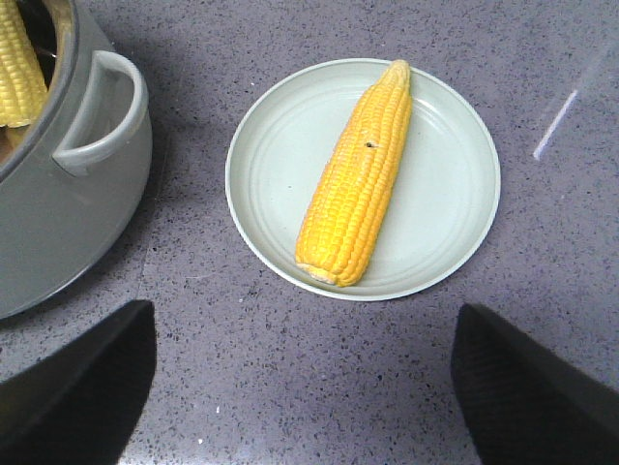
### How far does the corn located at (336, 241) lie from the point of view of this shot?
12.1 in

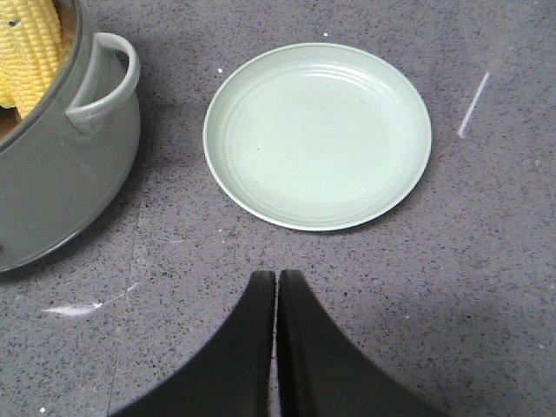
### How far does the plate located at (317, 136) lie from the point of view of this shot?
15.6 in

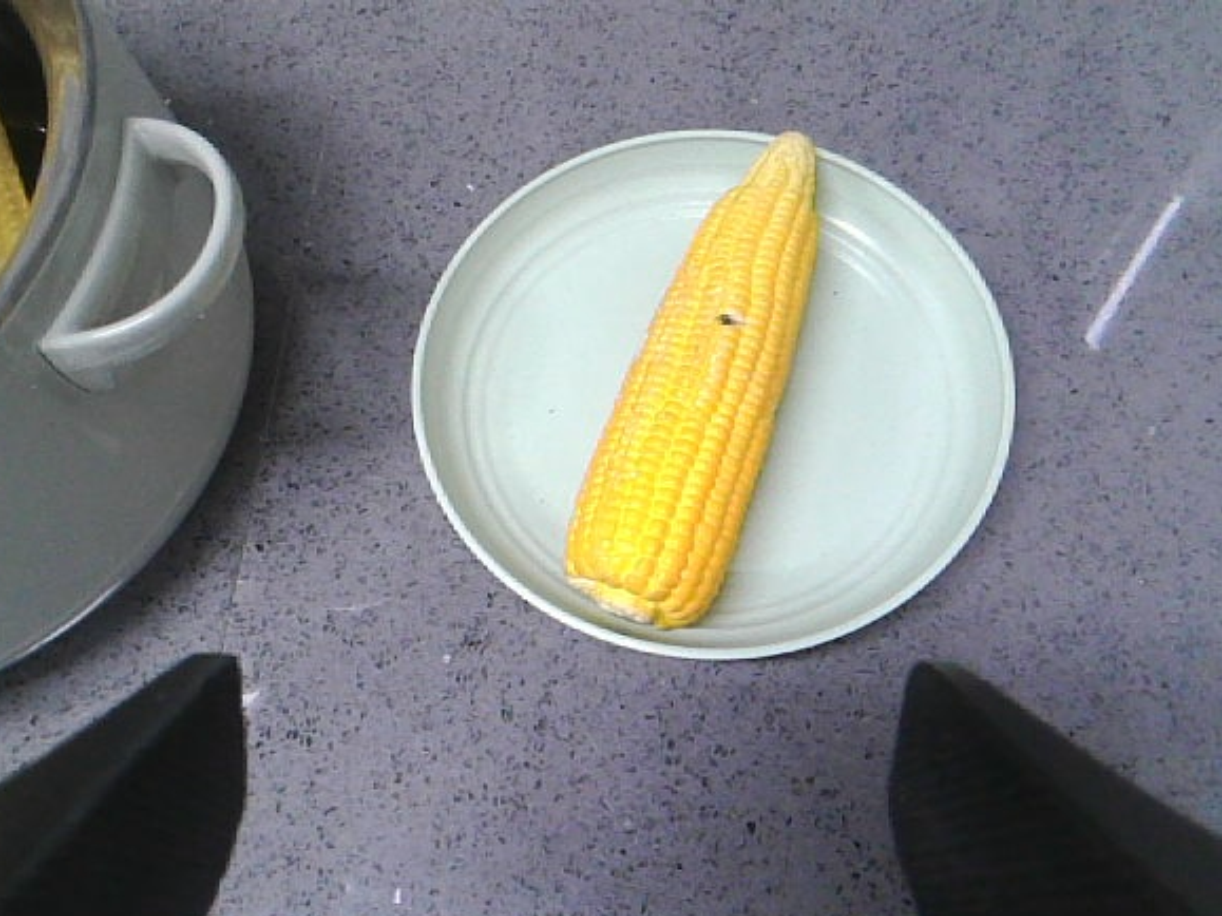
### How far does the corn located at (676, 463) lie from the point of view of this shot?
12.3 in

